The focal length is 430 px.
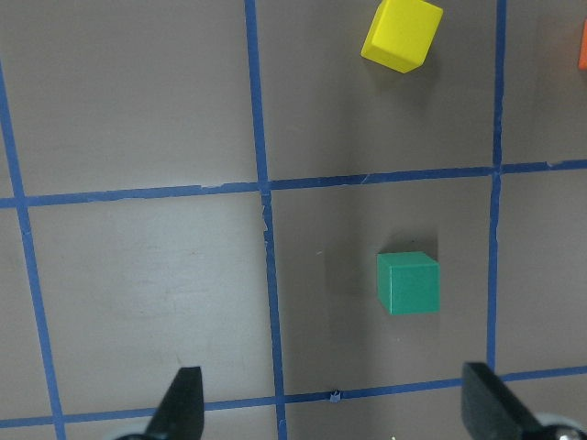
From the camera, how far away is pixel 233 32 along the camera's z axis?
1.317 feet

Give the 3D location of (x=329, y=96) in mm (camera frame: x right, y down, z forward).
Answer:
(33, -123, 418)

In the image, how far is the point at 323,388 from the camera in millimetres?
473

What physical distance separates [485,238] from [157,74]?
1.223 feet

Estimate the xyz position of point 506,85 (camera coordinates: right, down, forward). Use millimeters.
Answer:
(212, -137, 427)

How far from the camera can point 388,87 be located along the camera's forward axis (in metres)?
0.420

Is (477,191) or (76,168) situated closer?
(76,168)

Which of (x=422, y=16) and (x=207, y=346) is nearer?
(x=422, y=16)

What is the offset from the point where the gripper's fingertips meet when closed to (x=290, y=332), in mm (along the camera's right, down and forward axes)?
(-19, 62, 298)

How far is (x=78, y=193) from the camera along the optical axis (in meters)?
0.419

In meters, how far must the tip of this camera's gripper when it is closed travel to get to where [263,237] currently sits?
0.285

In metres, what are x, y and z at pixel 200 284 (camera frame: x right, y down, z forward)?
(-0.099, 0.066, 0.443)

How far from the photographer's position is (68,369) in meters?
0.450

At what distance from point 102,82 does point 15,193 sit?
0.140 m

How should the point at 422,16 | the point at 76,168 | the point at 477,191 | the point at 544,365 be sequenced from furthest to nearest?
1. the point at 544,365
2. the point at 477,191
3. the point at 76,168
4. the point at 422,16

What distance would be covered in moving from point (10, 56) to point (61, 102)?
6.0cm

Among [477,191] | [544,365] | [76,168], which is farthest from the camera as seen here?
[544,365]

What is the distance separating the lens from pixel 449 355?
47.5 centimetres

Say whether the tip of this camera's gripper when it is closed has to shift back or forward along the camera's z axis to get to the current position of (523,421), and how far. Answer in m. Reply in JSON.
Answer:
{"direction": "back", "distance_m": 0.050}

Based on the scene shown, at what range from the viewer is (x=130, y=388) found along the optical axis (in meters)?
0.458

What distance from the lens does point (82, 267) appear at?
1.417ft

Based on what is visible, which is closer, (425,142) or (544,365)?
(425,142)

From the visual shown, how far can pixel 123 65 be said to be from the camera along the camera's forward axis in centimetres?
40.0

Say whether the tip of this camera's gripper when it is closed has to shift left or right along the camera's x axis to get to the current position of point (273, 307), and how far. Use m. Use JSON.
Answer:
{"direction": "left", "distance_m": 0.036}

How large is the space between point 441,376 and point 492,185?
21.9 cm

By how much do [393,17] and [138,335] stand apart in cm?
39.4

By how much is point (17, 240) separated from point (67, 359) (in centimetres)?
13.4
